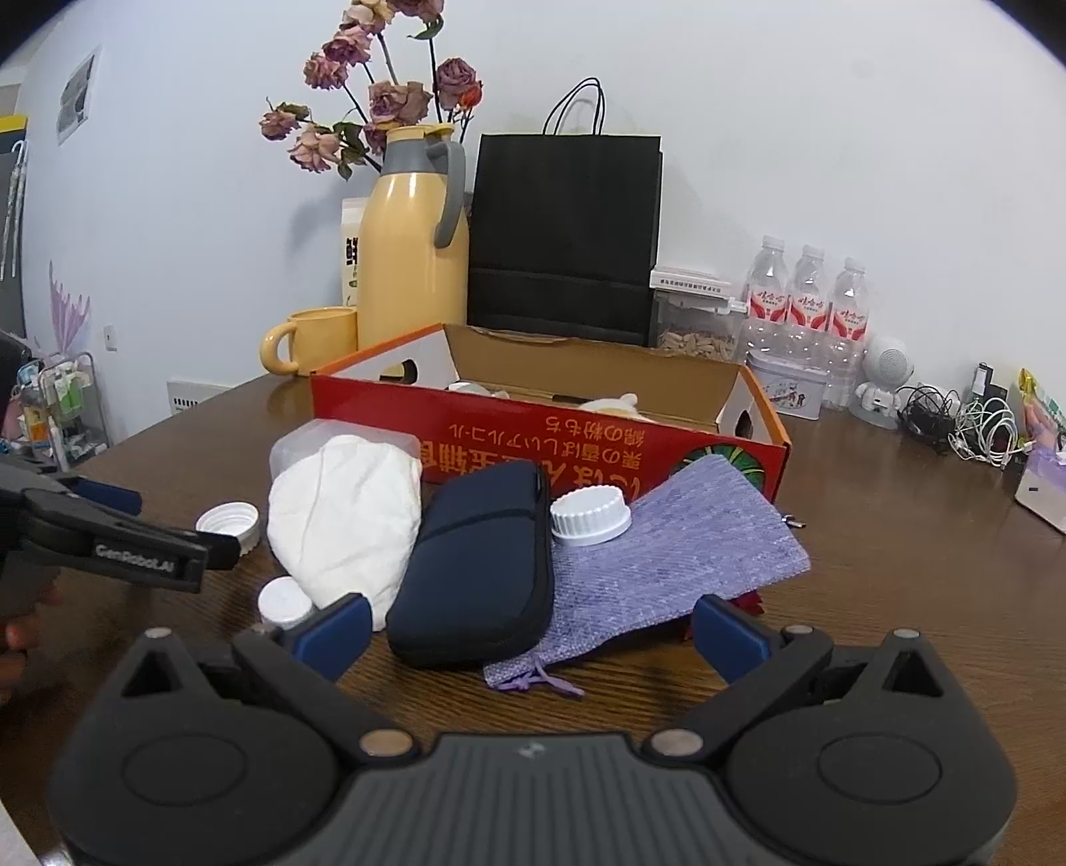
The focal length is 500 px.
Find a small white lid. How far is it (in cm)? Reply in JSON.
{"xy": [286, 599], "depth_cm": 20.6}
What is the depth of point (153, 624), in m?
0.190
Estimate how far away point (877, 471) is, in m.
0.430
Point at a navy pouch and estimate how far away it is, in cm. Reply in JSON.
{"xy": [480, 567], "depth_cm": 20.0}
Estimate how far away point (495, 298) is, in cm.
64.4
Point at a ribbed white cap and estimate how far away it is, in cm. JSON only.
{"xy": [590, 516], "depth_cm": 23.5}
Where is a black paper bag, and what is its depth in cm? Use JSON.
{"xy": [567, 233], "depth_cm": 58.3}
